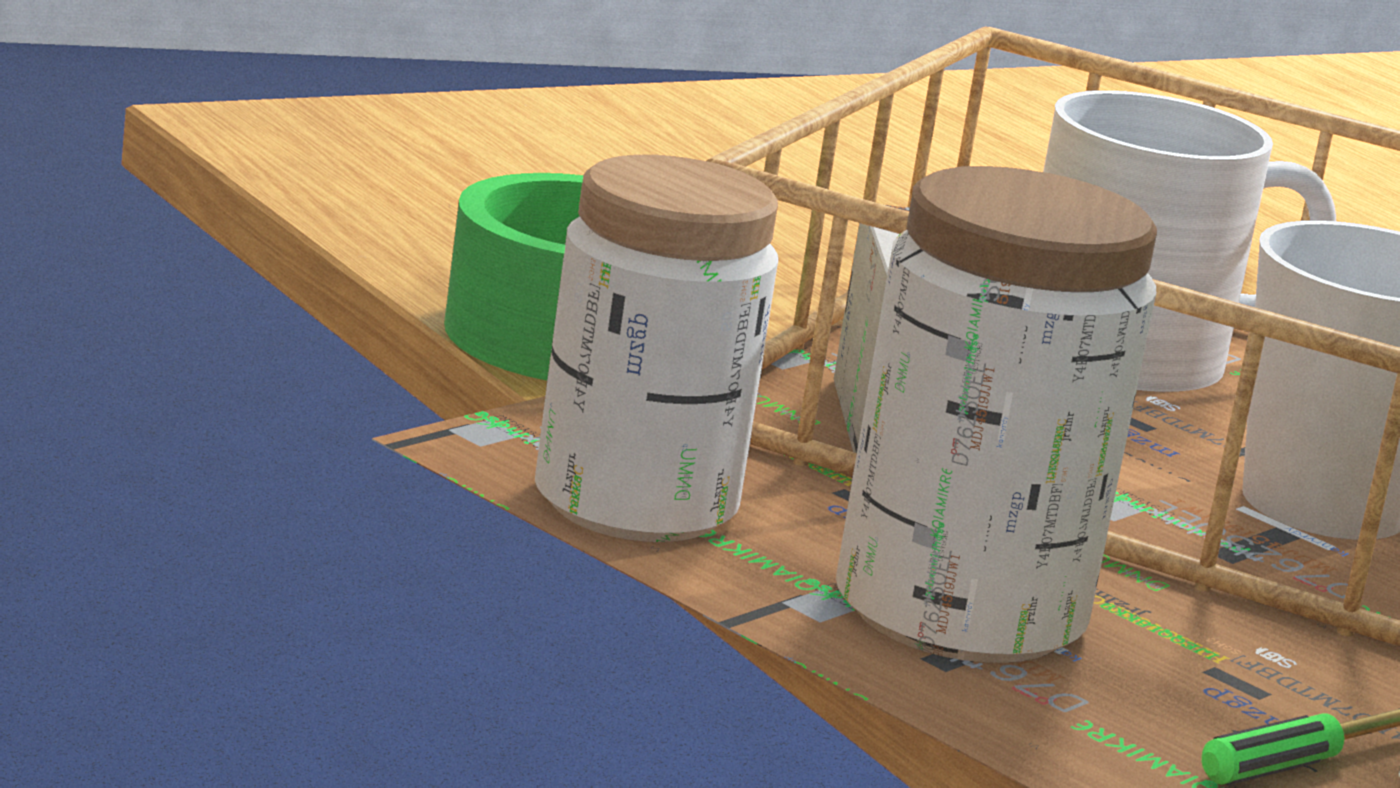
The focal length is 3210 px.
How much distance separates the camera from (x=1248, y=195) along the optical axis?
3.939 ft

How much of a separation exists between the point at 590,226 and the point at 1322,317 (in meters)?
0.26

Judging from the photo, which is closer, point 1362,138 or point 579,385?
point 579,385

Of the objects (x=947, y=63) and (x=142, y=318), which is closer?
(x=947, y=63)

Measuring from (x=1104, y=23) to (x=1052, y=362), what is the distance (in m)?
4.18

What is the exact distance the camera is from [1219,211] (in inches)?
46.97

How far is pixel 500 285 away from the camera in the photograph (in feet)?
3.71

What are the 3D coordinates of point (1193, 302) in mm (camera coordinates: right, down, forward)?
(156, -29, 1016)

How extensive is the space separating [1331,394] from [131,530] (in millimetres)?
2100

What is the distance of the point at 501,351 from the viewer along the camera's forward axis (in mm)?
1139

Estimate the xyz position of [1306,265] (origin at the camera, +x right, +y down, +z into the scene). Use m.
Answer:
(0.214, -0.045, 1.131)

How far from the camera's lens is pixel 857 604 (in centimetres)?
97.7

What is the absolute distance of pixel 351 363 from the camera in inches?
138.46

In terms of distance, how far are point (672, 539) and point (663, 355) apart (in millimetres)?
65

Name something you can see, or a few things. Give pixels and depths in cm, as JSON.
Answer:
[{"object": "screwdriver", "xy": [1285, 745], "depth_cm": 92.0}]

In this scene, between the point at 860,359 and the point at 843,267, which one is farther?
the point at 843,267

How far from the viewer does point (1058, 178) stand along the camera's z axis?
3.215 ft

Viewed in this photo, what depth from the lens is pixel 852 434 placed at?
111.7 cm
